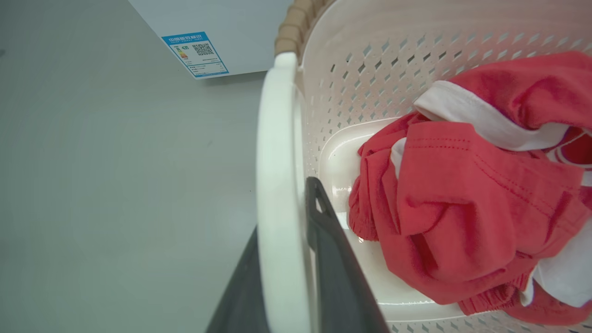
[INFO] the point at (x=531, y=145) depth (from camera): 6.1 inches
[INFO] the point at (x=532, y=89) depth (from camera): 6.0 inches
[INFO] the point at (x=121, y=83) depth (from camera): 12.9 inches
[INFO] the point at (x=459, y=199) depth (from camera): 5.5 inches
[INFO] the point at (x=67, y=138) depth (from camera): 13.8 inches
[INFO] the point at (x=120, y=96) depth (from camera): 12.9 inches
